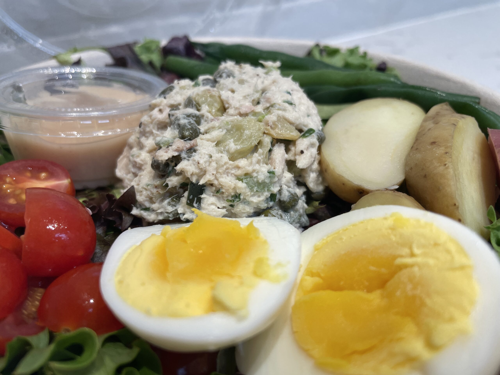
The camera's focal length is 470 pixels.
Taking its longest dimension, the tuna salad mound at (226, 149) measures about 6.4 centimeters.
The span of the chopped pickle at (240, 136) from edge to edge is 1.1 centimeters.
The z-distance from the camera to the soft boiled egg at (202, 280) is 10.6 centimeters.
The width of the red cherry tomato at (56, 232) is 2.4 centimeters.
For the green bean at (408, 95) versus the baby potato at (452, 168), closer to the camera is the baby potato.
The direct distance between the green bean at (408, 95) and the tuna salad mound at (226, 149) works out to 7.9 centimeters.
